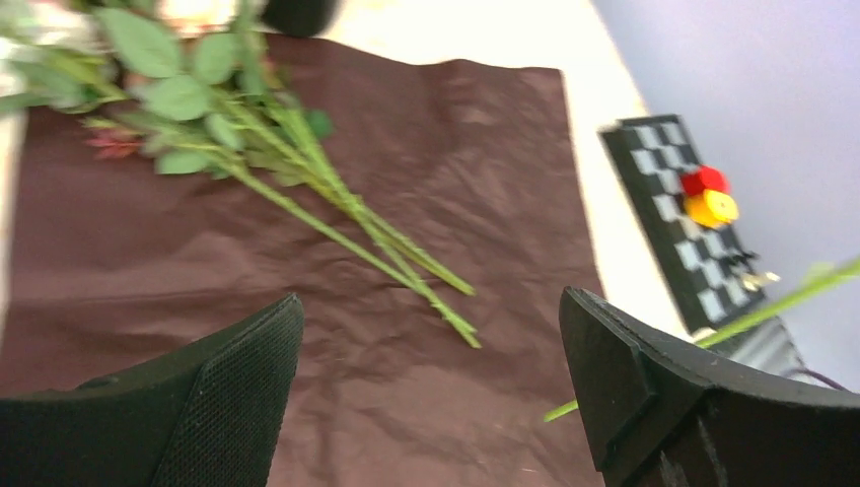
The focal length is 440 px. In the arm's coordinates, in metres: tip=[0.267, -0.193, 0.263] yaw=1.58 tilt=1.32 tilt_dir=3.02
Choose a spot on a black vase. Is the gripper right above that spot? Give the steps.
Black vase: pixel (294, 22)
Going straight down, the gripper lands at: (297, 380)
Gap right in the picture ≈ -0.054 m
Gap up in the picture ≈ 0.336 m
Picture right, in the arm's axes = (cos(yaw), sin(yaw)) = (cos(1.58), sin(1.58)) = (-0.009, 1.000)
Picture up, in the arm's axes = (-sin(yaw), cos(yaw)) = (-1.000, -0.009)
Move = gap right × picture right + gap up × picture up = -0.054 × (-0.009, 1.000) + 0.336 × (-1.000, -0.009) = (-0.336, -0.057) m
Target = tip + move = (0.267, -0.193) + (-0.336, -0.057) = (-0.069, -0.250) m
Distance to move = √((-0.336)² + (-0.057)²) = 0.341 m
Lined up (within 0.02 m)? 0.341 ≥ 0.02, so no
